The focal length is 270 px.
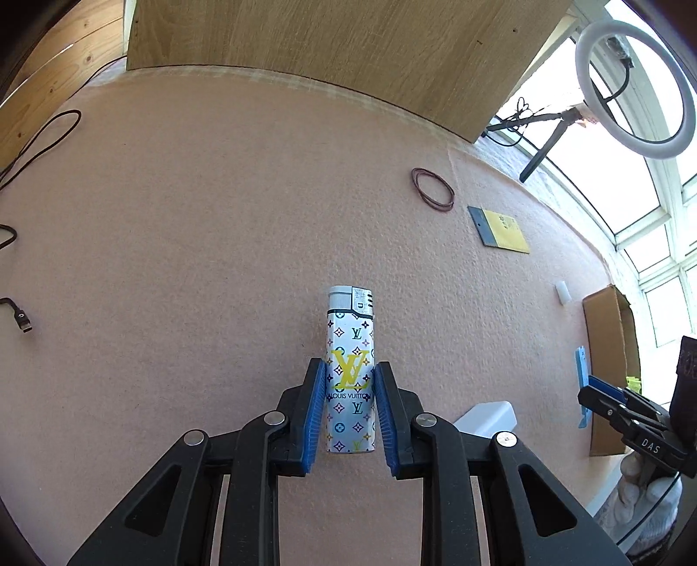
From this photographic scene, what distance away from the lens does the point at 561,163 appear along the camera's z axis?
1.671 ft

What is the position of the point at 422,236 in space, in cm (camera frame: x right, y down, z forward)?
(6.4, -5.2, 22.8)

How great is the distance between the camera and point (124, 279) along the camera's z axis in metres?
0.128

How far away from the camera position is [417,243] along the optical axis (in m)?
0.222

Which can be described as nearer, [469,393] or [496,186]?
[469,393]

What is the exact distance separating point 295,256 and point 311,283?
2.2 cm

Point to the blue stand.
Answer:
(580, 370)

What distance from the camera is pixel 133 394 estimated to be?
0.359 feet

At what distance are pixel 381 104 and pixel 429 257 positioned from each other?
0.254 meters

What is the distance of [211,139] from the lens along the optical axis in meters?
0.188

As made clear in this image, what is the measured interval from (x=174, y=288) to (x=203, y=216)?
56 millimetres

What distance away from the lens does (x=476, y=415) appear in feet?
0.549

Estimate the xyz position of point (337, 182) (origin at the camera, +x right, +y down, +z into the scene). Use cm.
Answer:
(-1.1, -9.6, 21.6)

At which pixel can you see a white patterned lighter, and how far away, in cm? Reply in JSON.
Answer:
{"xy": [351, 344], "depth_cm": 11.8}

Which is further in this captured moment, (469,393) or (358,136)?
(358,136)

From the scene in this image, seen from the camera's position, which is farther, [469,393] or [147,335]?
[469,393]

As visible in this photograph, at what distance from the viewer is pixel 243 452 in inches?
2.33

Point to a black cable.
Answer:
(48,148)

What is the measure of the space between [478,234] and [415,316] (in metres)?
0.140

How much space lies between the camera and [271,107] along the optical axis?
22.9 centimetres
